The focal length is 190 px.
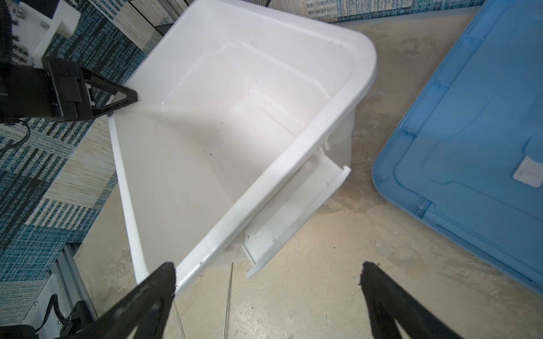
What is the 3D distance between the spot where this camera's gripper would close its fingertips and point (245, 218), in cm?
4.5

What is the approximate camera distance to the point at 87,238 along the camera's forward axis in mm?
520

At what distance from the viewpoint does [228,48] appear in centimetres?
32.4

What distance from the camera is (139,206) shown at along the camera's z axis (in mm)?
199

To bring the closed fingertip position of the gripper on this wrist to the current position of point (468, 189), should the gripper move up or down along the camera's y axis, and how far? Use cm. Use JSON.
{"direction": "up", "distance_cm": 2.8}

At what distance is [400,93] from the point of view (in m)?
0.28

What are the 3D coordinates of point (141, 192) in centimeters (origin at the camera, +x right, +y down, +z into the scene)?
(-14.2, 2.7, 21.5)

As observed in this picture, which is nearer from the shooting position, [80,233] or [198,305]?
[198,305]

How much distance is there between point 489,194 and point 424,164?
6.0cm

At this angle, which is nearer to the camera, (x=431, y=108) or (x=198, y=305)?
(x=431, y=108)

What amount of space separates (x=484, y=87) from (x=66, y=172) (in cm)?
87.2

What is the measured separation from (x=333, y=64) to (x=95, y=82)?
0.31m

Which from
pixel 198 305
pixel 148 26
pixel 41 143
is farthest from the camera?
pixel 148 26

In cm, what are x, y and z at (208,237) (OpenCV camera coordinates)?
(-4.3, 4.7, 13.7)

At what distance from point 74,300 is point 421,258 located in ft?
2.27

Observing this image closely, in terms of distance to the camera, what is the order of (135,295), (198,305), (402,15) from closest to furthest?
1. (135,295)
2. (198,305)
3. (402,15)

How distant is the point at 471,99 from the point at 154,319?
36.2 centimetres

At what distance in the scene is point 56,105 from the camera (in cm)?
23.1

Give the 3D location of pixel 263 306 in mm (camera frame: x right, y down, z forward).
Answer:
(-7, 179, 262)

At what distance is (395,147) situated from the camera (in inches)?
9.98

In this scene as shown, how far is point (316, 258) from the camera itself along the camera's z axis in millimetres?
255

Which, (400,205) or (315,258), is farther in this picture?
(315,258)

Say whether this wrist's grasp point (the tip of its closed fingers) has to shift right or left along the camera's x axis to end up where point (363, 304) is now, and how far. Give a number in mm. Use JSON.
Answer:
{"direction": "right", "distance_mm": 109}

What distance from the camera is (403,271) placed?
0.693 feet

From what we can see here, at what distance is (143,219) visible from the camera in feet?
0.63

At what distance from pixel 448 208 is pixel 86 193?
0.82 m

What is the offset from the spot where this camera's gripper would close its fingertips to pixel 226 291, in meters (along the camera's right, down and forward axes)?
(-0.063, 0.128, 0.199)
